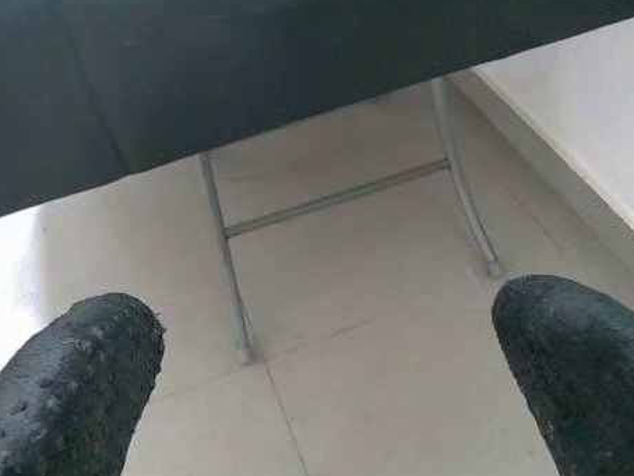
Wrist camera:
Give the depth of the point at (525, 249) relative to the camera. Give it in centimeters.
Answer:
~105.1 cm.
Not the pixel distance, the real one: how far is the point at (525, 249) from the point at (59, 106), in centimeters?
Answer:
~91.7 cm.
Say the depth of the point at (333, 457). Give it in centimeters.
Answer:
~83.1 cm.
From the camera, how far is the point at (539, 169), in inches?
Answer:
~43.9 in.
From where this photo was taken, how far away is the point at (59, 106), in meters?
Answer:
~0.297 m.
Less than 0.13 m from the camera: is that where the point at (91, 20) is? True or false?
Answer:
False.
